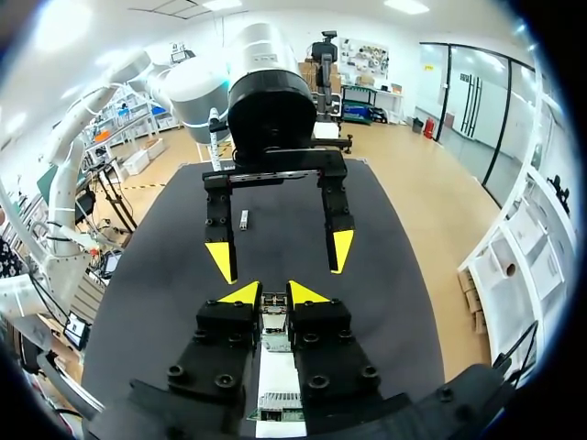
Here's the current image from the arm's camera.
The spot at pixel (x=437, y=289) sits 91.7 centimetres from the camera.
The spot at pixel (x=412, y=158) appears at a camera distance of 222.1 centimetres.
Checking the spot at pixel (x=382, y=266) against the spot at pixel (x=161, y=234), the farther from the camera turns out to be the spot at pixel (x=161, y=234).
The camera depth at the spot at pixel (x=410, y=334) is 22.0 centimetres.
Seen from the camera, of the spot at pixel (x=263, y=220) and the spot at pixel (x=365, y=254) the further one is the spot at pixel (x=263, y=220).
The 3D distance between the spot at pixel (x=410, y=334) and the spot at pixel (x=263, y=220) comes to 37.9 centimetres.
